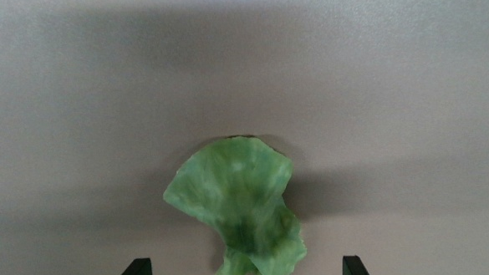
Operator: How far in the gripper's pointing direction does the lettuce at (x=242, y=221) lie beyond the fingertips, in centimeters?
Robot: About 2.4 cm.
